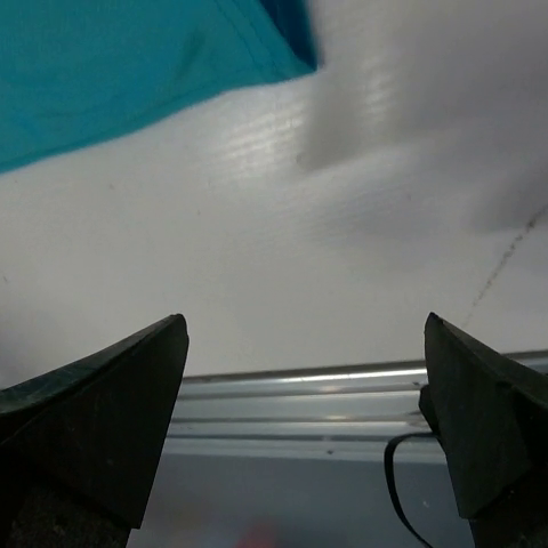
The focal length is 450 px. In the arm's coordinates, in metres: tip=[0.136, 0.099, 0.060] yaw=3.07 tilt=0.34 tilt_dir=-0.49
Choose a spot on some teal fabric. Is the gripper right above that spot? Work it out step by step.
Teal fabric: at (48, 77)
Going straight down, the gripper lands at: (347, 232)
Error right in the image ≈ -0.121 m
Error up in the image ≈ 0.054 m
Image right, in the arm's axes = (cos(yaw), sin(yaw)) = (cos(3.07), sin(3.07)) = (-0.997, 0.072)
Image up, in the arm's axes = (-sin(yaw), cos(yaw)) = (-0.072, -0.997)
Move = error right × image right + error up × image up = -0.121 × (-0.997, 0.072) + 0.054 × (-0.072, -0.997) = (0.117, -0.063) m
New position = tip + move = (0.136, 0.099) + (0.117, -0.063) = (0.253, 0.036) m
Length of the move = √(0.117² + (-0.063)²) = 0.133 m
Lined up (within 0.02 m)? 0.133 ≥ 0.02, so no
